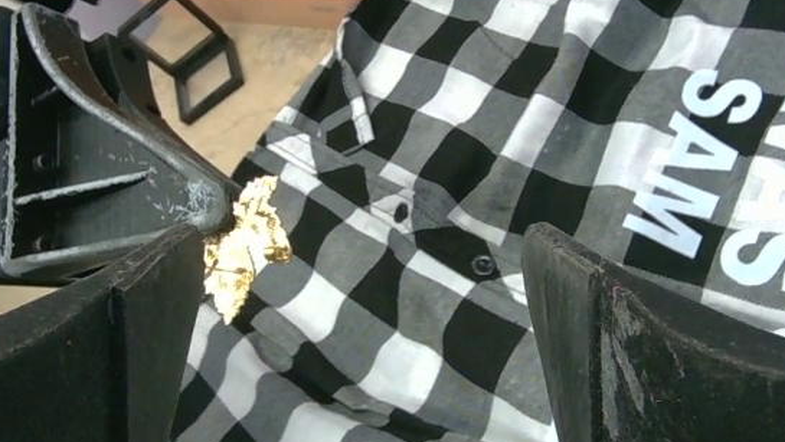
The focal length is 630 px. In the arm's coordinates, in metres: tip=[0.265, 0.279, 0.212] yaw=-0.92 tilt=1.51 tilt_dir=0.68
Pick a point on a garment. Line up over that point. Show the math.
Garment: at (660, 84)
Going straight down, the gripper lands at: (593, 414)
Error right in the image ~ 0.073 m
Error up in the image ~ 0.159 m
Image right, in the arm's axes = (cos(yaw), sin(yaw)) = (cos(-0.92), sin(-0.92)) = (0.606, -0.796)
Image up, in the arm's axes = (-sin(yaw), cos(yaw)) = (0.796, 0.606)
Move = error right * image right + error up * image up = 0.073 * (0.606, -0.796) + 0.159 * (0.796, 0.606) = (0.171, 0.038) m
Target = tip + move = (0.265, 0.279) + (0.171, 0.038) = (0.436, 0.317) m
Length of the move = sqrt(0.171**2 + 0.038**2) = 0.175 m
Lined up already (within 0.02 m)? 0.175 >= 0.02, so no
